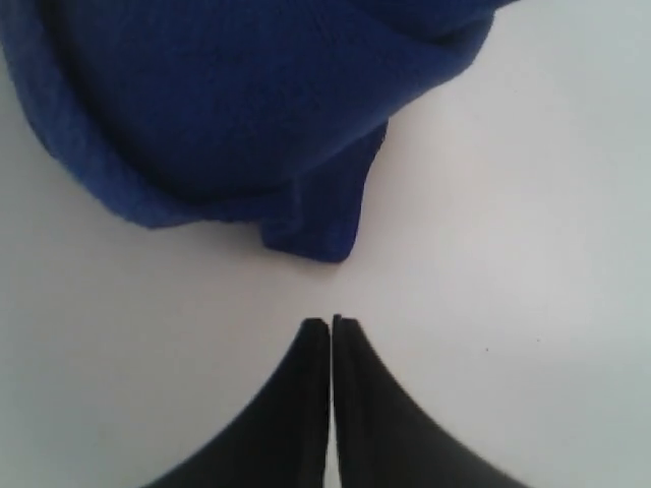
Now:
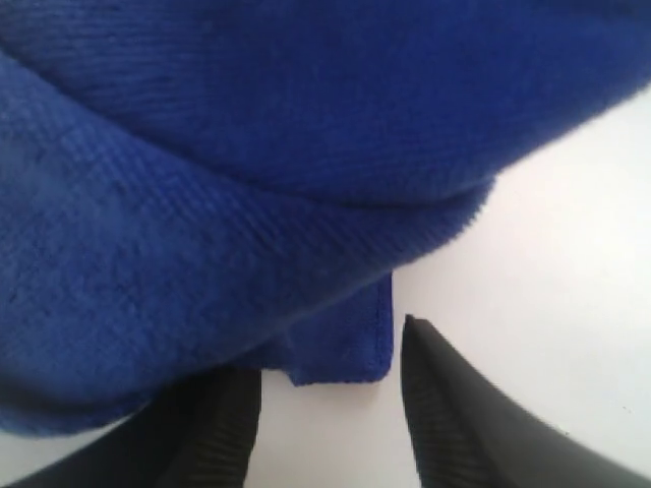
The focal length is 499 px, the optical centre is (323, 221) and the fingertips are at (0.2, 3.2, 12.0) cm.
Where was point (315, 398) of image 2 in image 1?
[280, 266]
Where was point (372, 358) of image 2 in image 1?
[335, 243]
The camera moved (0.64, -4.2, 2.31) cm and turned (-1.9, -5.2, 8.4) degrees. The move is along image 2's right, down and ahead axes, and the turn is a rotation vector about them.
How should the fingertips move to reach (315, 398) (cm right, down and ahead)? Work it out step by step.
Match in image 1: (280, 266)
Lens distortion: small
Without the rotation = (280, 266) rotated by (1.9, 5.2, -8.4) degrees = (331, 252)
Disparity in y = 252 - 398 = -146 px
Pixels from centre = 252 - 221 = 31 px
Depth = (focal length * move down - pixels from centre * move ahead) / disparity = (499 * (-4.2) - 31 * 2.31) / (-146) = (-2095.8 - 71.61) / (-146) = -2167.41 / (-146) = 14.8 cm
Right of the camera = (x - centre x) * depth / focal length = (315 - 323) * 14.8 / 499 = -0.2 cm
Down from the camera = (y - centre y) * depth / focal length = (398 - 221) * 14.8 / 499 = 5.2 cm
Offset = (right, down, depth) - fingertips = (-0.2, 5.2, 14.8) - (0.2, 3.2, 12.0) = (-0.4, 2.0, 2.8) cm
Would closing now pinch that exact spot? no
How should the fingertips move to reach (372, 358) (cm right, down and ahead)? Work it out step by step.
Match in image 1: (335, 243)
Lens distortion: small
Without the rotation = (335, 243) rotated by (1.9, 5.2, -8.4) degrees = (382, 221)
Disparity in y = 221 - 358 = -137 px
Pixels from centre = 221 - 221 = 0 px
Depth = (focal length * move down - pixels from centre * move ahead) / disparity = (499 * (-4.2) - 0 * 2.31) / (-137) = (-2095.8 - 0) / (-137) = -2095.8 / (-137) = 15.3 cm
Right of the camera = (x - centre x) * depth / focal length = (372 - 323) * 15.3 / 499 = 1.5 cm
Down from the camera = (y - centre y) * depth / focal length = (358 - 221) * 15.3 / 499 = 4.2 cm
Offset = (right, down, depth) - fingertips = (1.5, 4.2, 15.3) - (0.2, 3.2, 12.0) = (1.3, 1.0, 3.3) cm
Would closing now pinch that exact spot? no
